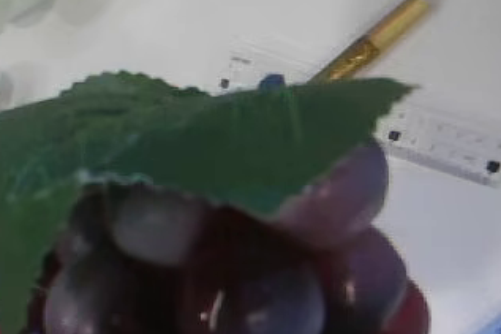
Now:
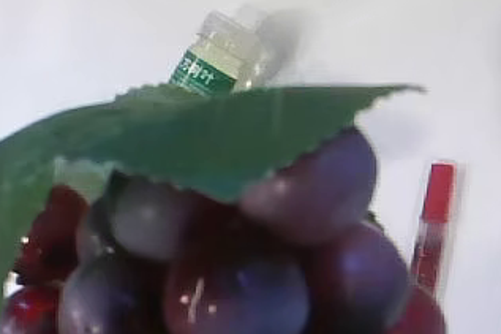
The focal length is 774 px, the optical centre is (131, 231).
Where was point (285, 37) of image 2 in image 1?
[21, 91]
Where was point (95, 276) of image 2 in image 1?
moved
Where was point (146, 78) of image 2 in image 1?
out of view
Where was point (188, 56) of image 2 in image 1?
out of view
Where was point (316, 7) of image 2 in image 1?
[42, 59]
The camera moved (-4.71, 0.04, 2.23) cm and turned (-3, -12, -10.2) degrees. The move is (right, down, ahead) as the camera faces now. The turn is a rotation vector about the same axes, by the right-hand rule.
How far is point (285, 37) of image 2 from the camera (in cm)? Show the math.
Same point in image 1: (21, 91)
Lens distortion: small
Without the rotation = (21, 91) rotated by (3, 12, 10.2) degrees = (213, 46)
Disparity in x = 213 − 285 = -72 px
Pixels from centre = 213 − 131 = 82 px
Depth = (focal length × move right − pixels from centre × move ahead) ÷ disparity = (774 × (-4.71) − 82 × 2.23) ÷ (-72) = (-3645.54 − 182.86) ÷ (-72) = -3828.4 ÷ (-72) = 53.2 cm
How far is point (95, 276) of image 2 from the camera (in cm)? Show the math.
Same point in image 1: it moved, so can't triangulate
Depth ≈ 10.8 cm
